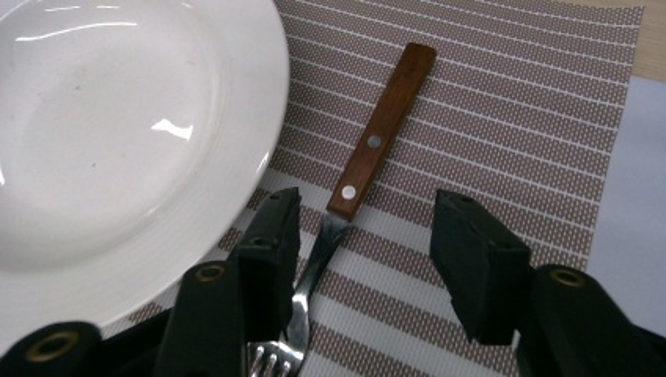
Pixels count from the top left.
| estimated depth of the point at x=597, y=258 (cm) | 14.6 |
| measured depth of the point at x=596, y=250 (cm) | 14.7 |
| the point at x=241, y=47–the point at x=220, y=255 distance (cm) | 9.7 |
| depth to the point at x=66, y=172 (cm) | 17.6 |
| depth reading for the point at x=539, y=275 (cm) | 6.9 |
| Euclidean the point at x=66, y=172–the point at x=407, y=57 (cm) | 18.6 |
| the point at x=220, y=255 distance from lens (cm) | 16.1 |
